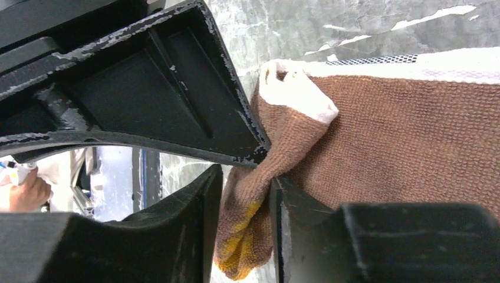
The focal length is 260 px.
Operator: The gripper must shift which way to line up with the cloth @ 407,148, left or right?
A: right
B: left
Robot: A
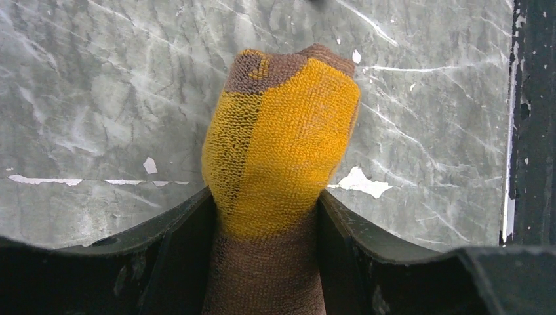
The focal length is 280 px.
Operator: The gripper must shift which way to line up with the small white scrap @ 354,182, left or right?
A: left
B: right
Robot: B
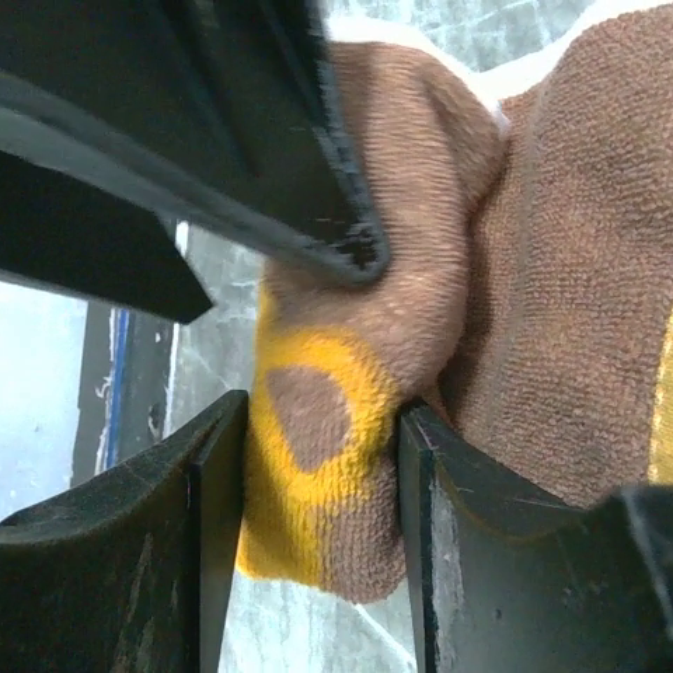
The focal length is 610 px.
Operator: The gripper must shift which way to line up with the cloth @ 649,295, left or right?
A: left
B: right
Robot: B
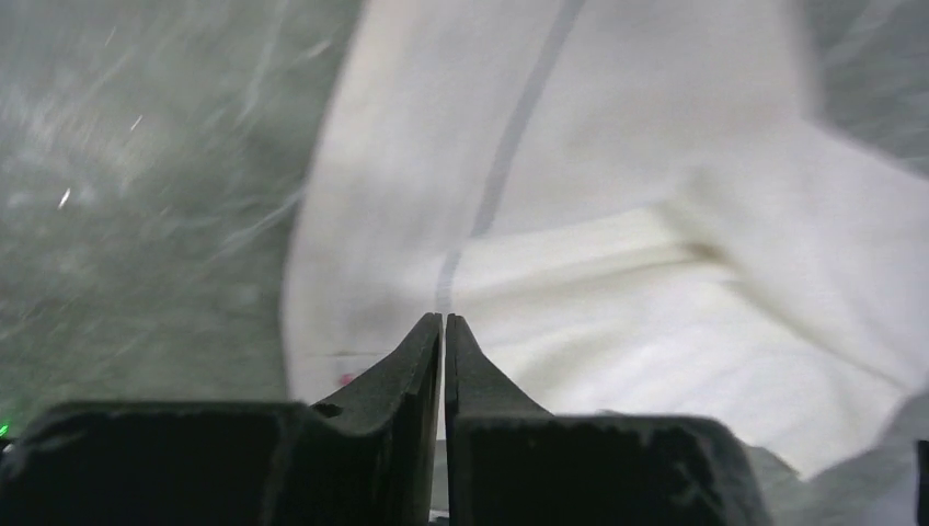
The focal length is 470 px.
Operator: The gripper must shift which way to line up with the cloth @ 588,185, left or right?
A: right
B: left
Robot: A
